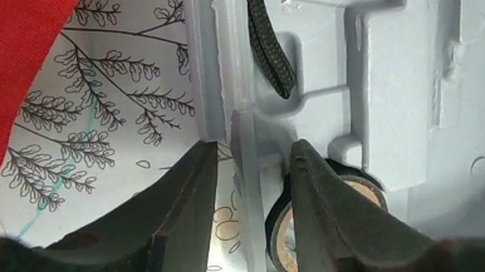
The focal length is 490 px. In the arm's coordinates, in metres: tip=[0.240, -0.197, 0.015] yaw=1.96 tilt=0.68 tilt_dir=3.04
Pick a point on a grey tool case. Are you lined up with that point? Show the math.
Grey tool case: pixel (459, 28)
Spot straight below the gripper: (251, 148)
Gap right in the picture ≈ 0.069 m
Gap up in the picture ≈ 0.034 m
Picture right, in the arm's axes = (cos(yaw), sin(yaw)) = (cos(1.96), sin(1.96)) = (-0.379, 0.925)
Picture up, in the arm's axes = (-sin(yaw), cos(yaw)) = (-0.925, -0.379)
Move = gap right × picture right + gap up × picture up = 0.069 × (-0.379, 0.925) + 0.034 × (-0.925, -0.379) = (-0.058, 0.051) m
Goal = tip + move = (0.240, -0.197) + (-0.058, 0.051) = (0.182, -0.146) m
Distance to move = √((-0.058)² + 0.051²) = 0.077 m
Lined up (within 0.02 m)? 0.077 ≥ 0.02, so no
